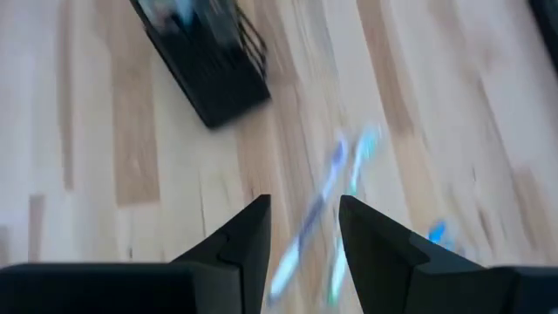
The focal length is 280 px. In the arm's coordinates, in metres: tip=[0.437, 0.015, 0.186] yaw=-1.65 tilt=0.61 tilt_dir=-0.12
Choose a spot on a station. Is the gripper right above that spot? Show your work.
Station: at (209, 70)
Going straight down, the gripper lands at: (282, 220)
Offset right in the picture ≈ -0.084 m
Offset up in the picture ≈ 0.164 m
Picture right, in the arm's axes = (cos(yaw), sin(yaw)) = (cos(-1.65), sin(-1.65)) = (-0.079, -0.997)
Picture up, in the arm's axes = (-sin(yaw), cos(yaw)) = (0.997, -0.079)
Move = offset right × picture right + offset up × picture up = -0.084 × (-0.079, -0.997) + 0.164 × (0.997, -0.079) = (0.170, 0.071) m
New position = tip + move = (0.437, 0.015) + (0.170, 0.071) = (0.607, 0.086) m
Length of the move = √(0.170² + 0.071²) = 0.184 m
Lined up (within 0.02 m)? 0.184 ≥ 0.02, so no
